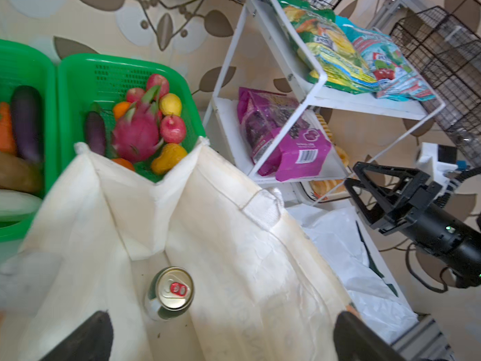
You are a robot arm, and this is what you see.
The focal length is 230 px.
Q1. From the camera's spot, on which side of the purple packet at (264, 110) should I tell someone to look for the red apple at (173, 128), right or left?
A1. left

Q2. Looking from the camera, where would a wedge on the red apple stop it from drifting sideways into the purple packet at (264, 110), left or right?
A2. right

